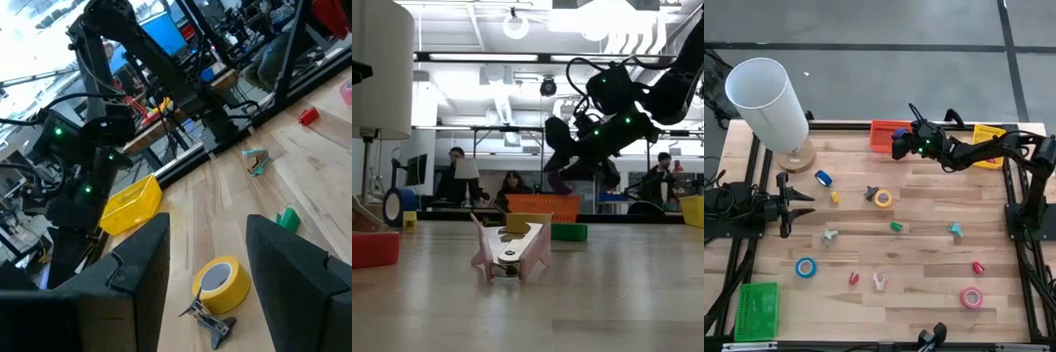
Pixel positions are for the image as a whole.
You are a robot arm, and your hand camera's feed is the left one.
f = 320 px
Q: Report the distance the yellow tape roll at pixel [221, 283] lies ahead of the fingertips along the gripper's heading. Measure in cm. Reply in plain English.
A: Along where the gripper points, the separation between its tips and the yellow tape roll at pixel [221, 283] is 18.8cm.
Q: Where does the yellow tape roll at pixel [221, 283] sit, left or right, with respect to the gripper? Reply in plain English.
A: Measured against the claw, the yellow tape roll at pixel [221, 283] lies right.
